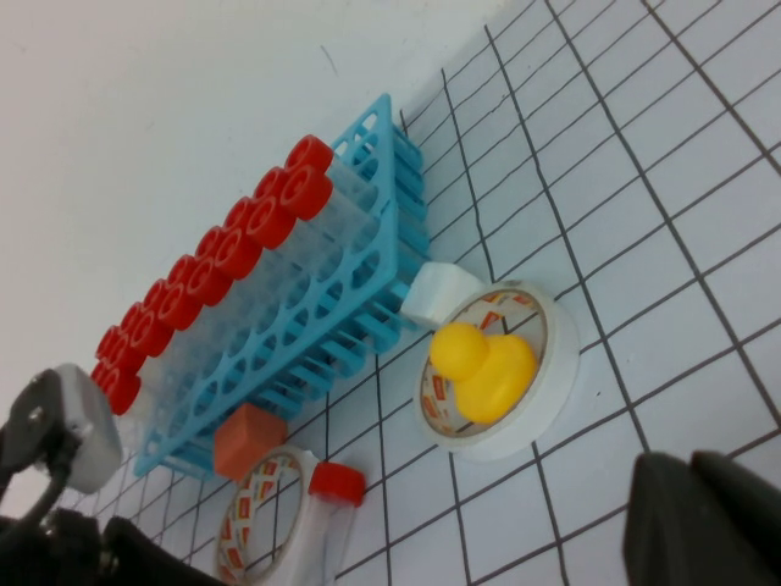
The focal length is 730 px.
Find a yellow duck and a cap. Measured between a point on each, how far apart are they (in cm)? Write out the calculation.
Yellow duck: at (492, 369), depth ≈ 34.3 cm
Cap: at (308, 192), depth ≈ 41.4 cm
Gap in the image plane ≈ 13.2 cm
Depth gap = 41.4 − 34.3 = 7.1 cm
Distance = √(gap in the image plane² + depth gap²) = √(13.2² + 7.1²) = 15.0 cm
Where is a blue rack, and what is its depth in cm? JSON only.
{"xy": [281, 365], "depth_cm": 45.2}
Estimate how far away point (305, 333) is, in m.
0.445
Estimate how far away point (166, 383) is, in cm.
49.8
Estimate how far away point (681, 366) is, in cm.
30.1
